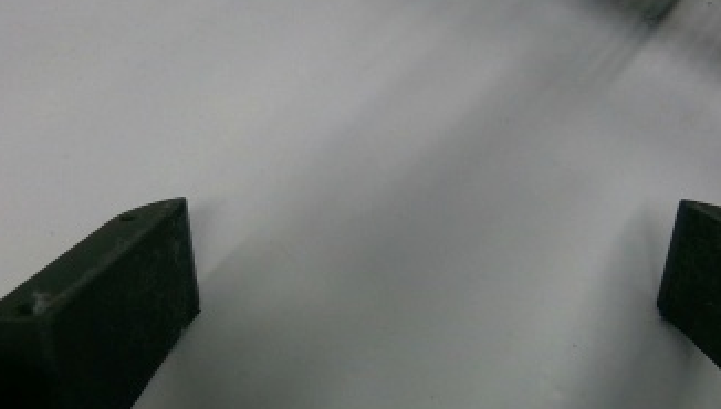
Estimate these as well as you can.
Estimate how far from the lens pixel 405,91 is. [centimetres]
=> It's roughly 15.1 centimetres from the lens.
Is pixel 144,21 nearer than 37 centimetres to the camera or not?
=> yep
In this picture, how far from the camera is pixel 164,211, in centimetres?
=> That's 8.6 centimetres.
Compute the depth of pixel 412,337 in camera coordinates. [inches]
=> Estimated at 4.8 inches.
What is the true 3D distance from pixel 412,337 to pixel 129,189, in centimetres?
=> Around 8.8 centimetres, point to point.
